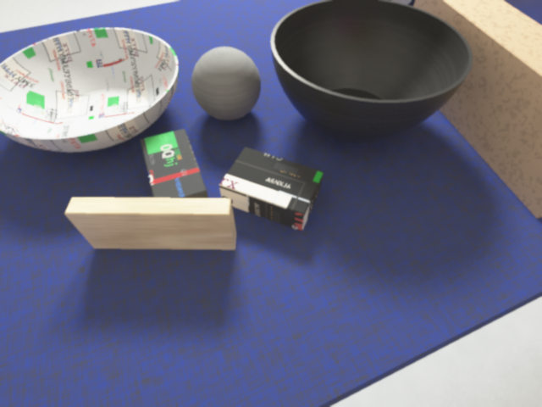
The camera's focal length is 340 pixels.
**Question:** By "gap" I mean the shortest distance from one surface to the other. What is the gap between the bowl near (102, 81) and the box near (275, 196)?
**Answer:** 82 mm

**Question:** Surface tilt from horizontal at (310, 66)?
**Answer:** 55°

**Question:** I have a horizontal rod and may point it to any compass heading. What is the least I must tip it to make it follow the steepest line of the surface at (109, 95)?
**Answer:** 0°

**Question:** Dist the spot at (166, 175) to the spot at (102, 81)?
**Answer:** 188 mm

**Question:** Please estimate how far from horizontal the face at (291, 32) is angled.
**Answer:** 77°

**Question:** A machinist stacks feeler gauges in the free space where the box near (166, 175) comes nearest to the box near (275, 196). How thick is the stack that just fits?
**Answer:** 11 mm

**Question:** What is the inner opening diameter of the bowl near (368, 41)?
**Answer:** 159 mm

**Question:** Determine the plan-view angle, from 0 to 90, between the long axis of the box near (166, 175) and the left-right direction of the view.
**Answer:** 69°

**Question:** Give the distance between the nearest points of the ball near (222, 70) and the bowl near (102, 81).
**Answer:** 12 mm

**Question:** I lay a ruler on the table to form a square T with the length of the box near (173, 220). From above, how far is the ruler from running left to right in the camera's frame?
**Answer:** 89°

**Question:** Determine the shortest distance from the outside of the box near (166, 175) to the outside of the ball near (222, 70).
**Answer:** 33 mm

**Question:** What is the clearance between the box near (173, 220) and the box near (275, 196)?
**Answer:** 23 mm

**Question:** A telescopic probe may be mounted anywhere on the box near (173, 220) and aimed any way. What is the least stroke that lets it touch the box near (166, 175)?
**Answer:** 6 mm

